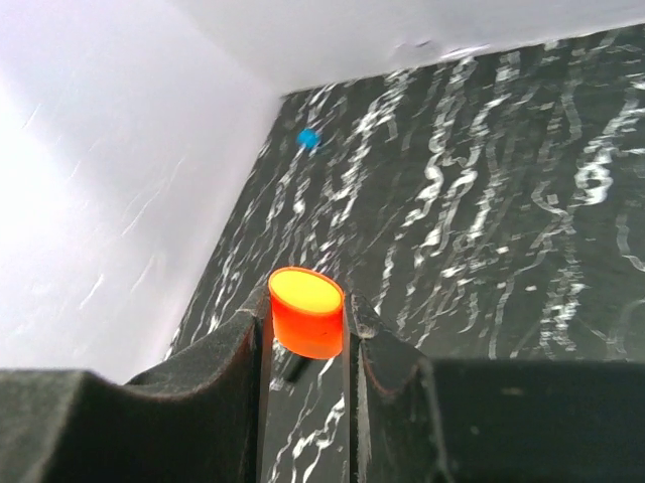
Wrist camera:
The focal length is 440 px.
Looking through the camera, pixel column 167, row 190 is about 74.0 cm away.
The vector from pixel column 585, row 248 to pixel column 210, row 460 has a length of 38.6 cm.
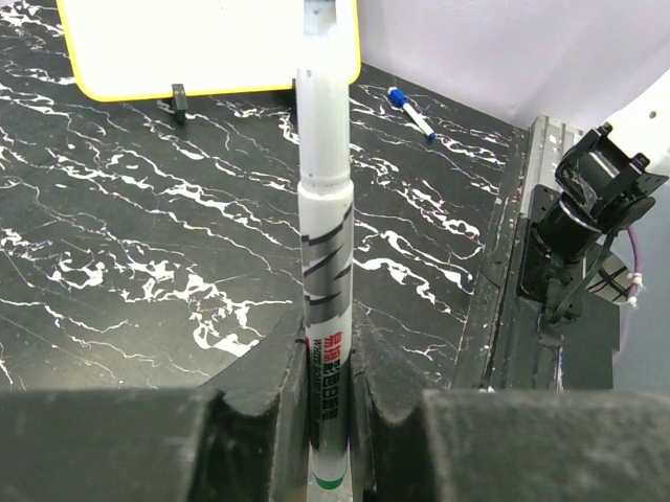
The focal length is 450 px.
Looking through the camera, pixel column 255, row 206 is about 47.4 cm away.
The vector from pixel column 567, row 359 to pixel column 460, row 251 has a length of 15.1 cm.
